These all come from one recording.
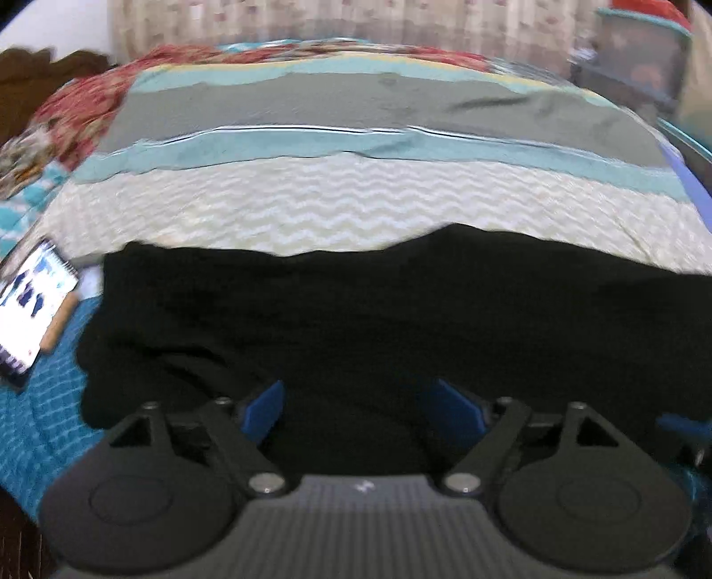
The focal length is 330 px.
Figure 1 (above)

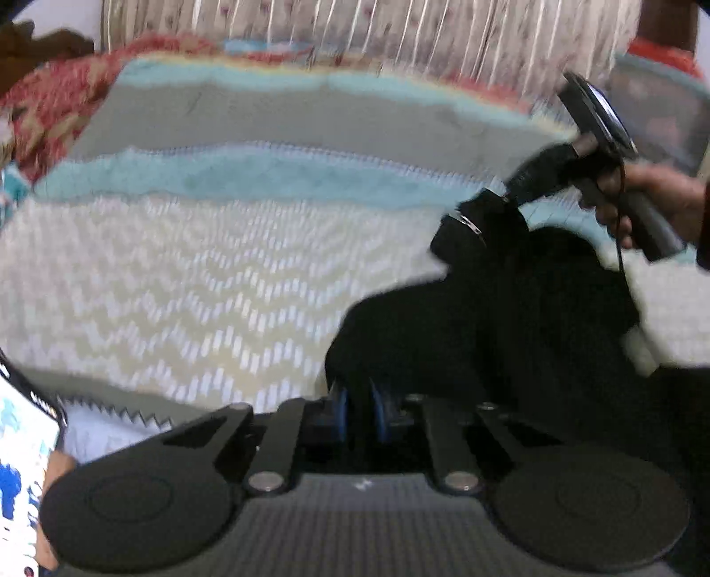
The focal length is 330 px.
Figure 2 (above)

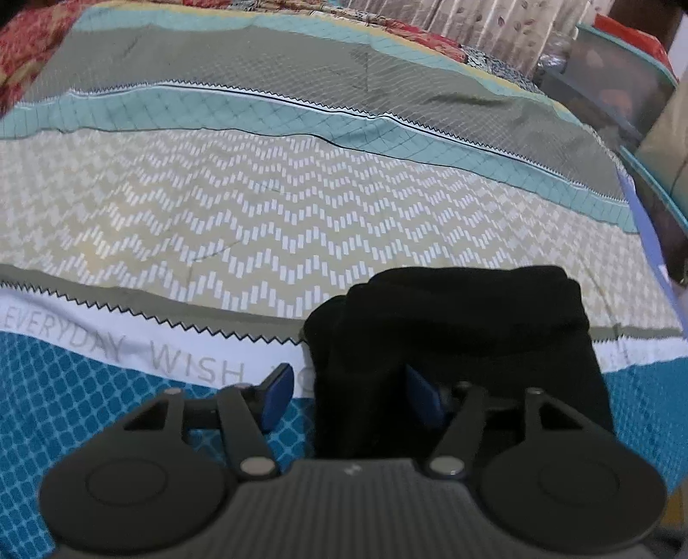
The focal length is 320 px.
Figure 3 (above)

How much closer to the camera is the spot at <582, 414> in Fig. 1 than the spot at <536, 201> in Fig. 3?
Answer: 0.376 meters.
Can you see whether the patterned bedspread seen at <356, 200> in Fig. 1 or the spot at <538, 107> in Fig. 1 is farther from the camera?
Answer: The spot at <538, 107> in Fig. 1.
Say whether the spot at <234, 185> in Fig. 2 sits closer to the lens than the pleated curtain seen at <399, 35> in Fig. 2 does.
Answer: Yes.
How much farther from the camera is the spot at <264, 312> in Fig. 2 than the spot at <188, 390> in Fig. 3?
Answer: 0.057 meters.
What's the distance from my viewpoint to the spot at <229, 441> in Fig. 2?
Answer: 0.072 meters.
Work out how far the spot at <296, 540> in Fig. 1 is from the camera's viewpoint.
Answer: 0.041 meters.
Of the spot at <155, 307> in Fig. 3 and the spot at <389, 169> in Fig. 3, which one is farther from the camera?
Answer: The spot at <389, 169> in Fig. 3.
